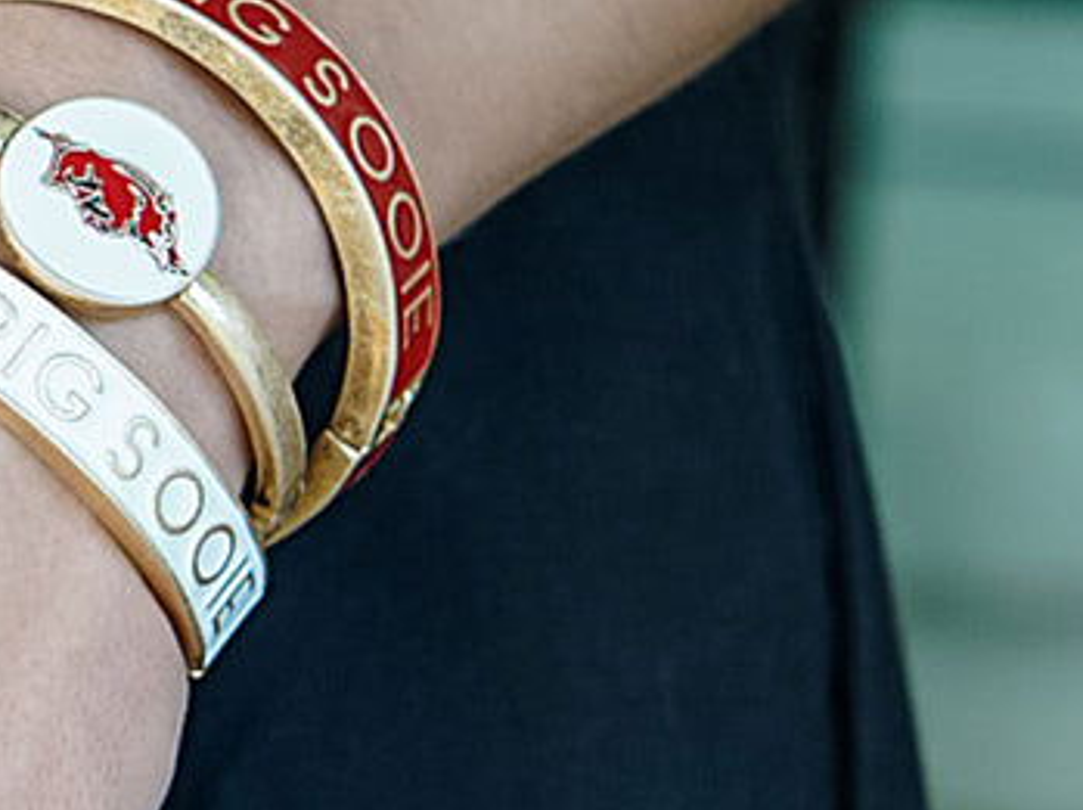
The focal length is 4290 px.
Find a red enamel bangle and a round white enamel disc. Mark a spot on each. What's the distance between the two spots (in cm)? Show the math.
Red enamel bangle: at (268, 91), depth ≈ 39.9 cm
Round white enamel disc: at (107, 203), depth ≈ 39.0 cm
Difference in the image plane ≈ 1.8 cm
Depth difference = 39.9 − 39.0 = 0.9 cm
Distance = √(difference in the image plane² + depth difference²) = √(1.8² + 0.9²) = 2.0 cm
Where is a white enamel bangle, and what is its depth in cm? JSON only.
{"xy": [10, 370], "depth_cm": 38.4}
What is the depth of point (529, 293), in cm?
49.1
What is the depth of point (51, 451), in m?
0.384
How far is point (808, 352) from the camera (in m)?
0.513
